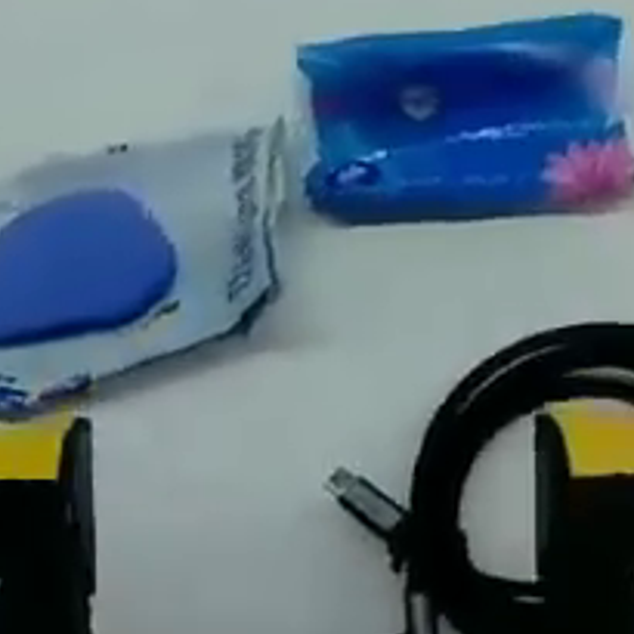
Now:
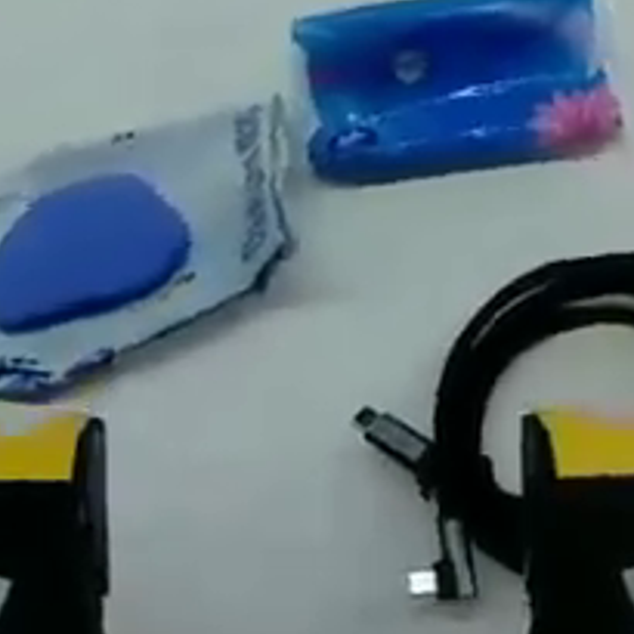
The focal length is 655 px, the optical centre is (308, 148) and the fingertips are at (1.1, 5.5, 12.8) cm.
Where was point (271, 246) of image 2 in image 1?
[257, 288]
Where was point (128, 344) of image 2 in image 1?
[106, 372]
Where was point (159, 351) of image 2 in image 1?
[139, 379]
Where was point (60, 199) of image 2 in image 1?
[49, 211]
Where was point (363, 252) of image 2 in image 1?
[352, 296]
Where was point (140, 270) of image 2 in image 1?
[124, 295]
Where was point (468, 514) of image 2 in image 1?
[436, 590]
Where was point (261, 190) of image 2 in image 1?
[252, 225]
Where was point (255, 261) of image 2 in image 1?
[239, 301]
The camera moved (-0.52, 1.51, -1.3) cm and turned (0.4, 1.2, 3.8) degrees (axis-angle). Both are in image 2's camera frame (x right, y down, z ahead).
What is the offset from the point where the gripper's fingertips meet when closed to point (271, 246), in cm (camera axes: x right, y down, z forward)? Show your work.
Match in image 1: (257, 288)
Lens distortion: small
Without the rotation = (257, 288) rotated by (-0.4, -1.2, -3.8) degrees = (253, 297)
Parallax in y = 297 - 246 = 51 px
Pixels from centre = 297 - 148 = 149 px
Depth = (focal length * move down - pixels from centre * move ahead) / parallax = (655 * 1.51 - 149 * (-1.3)) / 51 = (989.05 - (-193.7)) / 51 = 1182.75 / 51 = 23.2 cm
Right of the camera = (x - centre x) * depth / focal length = (271 - 308) * 23.2 / 655 = -1.3 cm
Down from the camera = (y - centre y) * depth / focal length = (246 - 148) * 23.2 / 655 = 3.5 cm
Offset = (right, down, depth) - fingertips = (-1.3, 3.5, 23.2) - (1.1, 5.5, 12.8) = (-2.4, -2.0, 10.4) cm
Between the fingers? no
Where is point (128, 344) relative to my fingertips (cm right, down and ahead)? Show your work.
Match in image 1: (106, 372)
Lens distortion: too large to triangulate
Estimated depth: about 23.6 cm
Right of the camera: about -6.9 cm
Down from the camera: about 7.5 cm
Offset = (right, down, depth) - fingertips = (-6.9, 7.5, 23.6) - (1.1, 5.5, 12.8) = (-8.0, 2.0, 10.8) cm
Between the fingers? no
